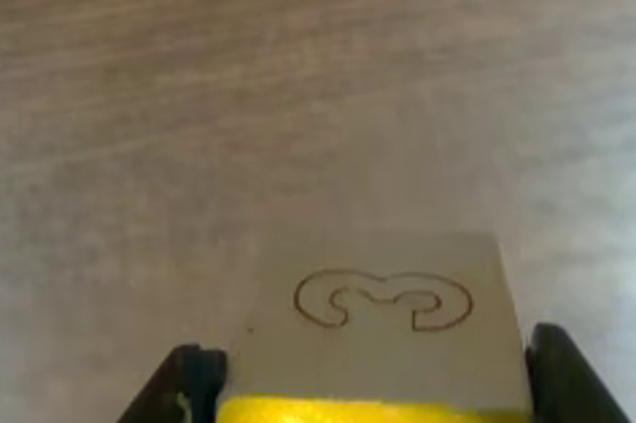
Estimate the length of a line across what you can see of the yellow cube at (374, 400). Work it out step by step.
True size: about 2.9 cm
Edges: (222, 400), (529, 400)
Apparent size = 529 - 222 = 307 px
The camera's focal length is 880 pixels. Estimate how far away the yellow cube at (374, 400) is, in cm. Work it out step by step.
Depth = focal length * true size / apparent size = 880 * 2.9 / 307 = 8.3 cm
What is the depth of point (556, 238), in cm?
19.5
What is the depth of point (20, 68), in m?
0.17
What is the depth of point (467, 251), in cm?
10.3
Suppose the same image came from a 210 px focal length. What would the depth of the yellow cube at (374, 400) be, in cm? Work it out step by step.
Depth = focal length * true size / apparent size = 210 * 2.9 / 307 = 2.0 cm
